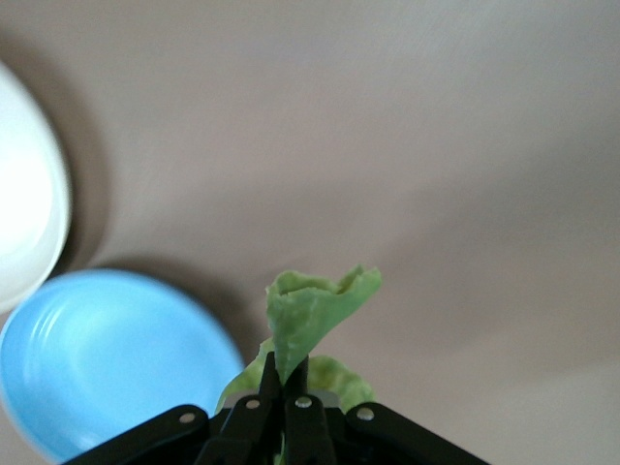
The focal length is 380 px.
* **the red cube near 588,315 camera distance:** not found
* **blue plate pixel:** 108,359
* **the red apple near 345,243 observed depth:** no red apple visible
